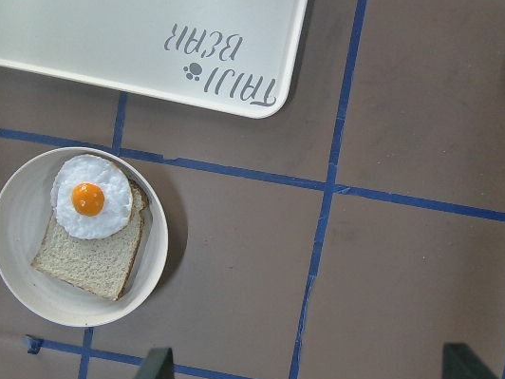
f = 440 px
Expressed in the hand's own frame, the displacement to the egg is twenty centimetres to the left, three centimetres up and thirty-one centimetres forward.
